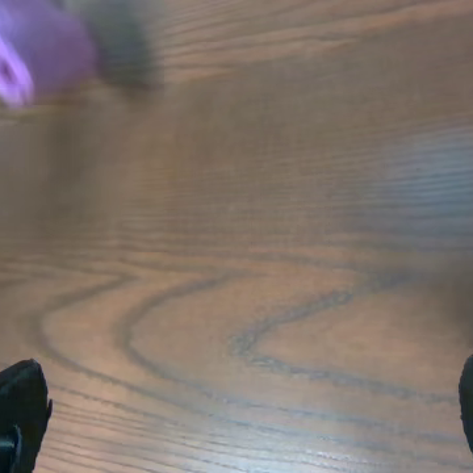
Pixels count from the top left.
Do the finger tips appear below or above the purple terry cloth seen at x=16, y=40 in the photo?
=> below
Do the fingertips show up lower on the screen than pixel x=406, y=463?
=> no
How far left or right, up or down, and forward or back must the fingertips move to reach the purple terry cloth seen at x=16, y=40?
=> left: 15.9 centimetres / up: 7.2 centimetres / forward: 24.8 centimetres
